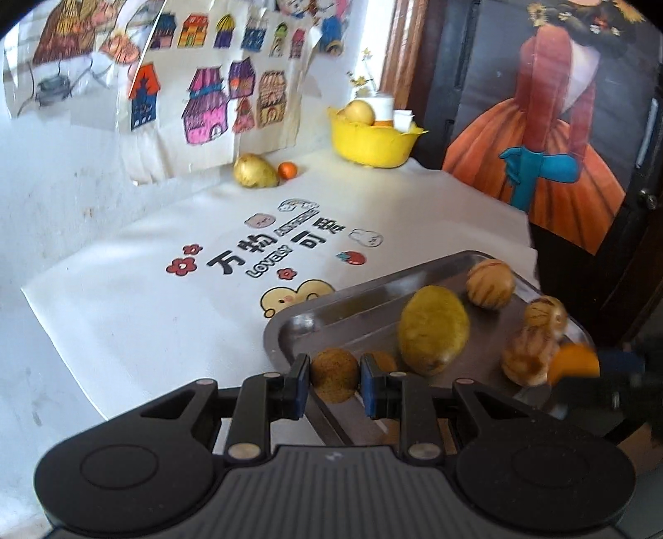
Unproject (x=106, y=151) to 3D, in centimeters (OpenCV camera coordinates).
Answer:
(-25.5, -15.3, 24.8)

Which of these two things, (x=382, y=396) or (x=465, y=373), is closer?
(x=382, y=396)

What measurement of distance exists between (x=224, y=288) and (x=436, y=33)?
89.1 centimetres

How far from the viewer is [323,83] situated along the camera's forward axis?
54.1 cm

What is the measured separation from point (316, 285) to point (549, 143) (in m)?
0.836

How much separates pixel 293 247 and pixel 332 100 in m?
0.458

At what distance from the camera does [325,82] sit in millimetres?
544

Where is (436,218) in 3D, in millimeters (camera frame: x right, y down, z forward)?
(160, -109, 455)

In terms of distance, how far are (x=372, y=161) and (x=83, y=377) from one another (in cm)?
57.6

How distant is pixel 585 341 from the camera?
24.8 centimetres

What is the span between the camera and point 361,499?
0.148ft

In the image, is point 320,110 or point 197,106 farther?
point 320,110

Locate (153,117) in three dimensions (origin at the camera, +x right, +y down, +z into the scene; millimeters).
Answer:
(-216, -203, 278)

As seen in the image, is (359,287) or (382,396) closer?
(382,396)

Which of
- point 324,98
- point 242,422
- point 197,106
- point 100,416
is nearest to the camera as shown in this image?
point 242,422

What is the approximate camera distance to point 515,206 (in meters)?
0.801

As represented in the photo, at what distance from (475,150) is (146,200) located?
850mm

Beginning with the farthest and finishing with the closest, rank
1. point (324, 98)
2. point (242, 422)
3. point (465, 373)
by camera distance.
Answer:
point (324, 98) > point (465, 373) > point (242, 422)

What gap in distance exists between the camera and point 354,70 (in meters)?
0.588

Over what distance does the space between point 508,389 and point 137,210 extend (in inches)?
17.54

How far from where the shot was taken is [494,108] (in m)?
0.678

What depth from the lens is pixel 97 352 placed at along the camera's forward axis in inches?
7.14

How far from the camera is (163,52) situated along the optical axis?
23.1 centimetres
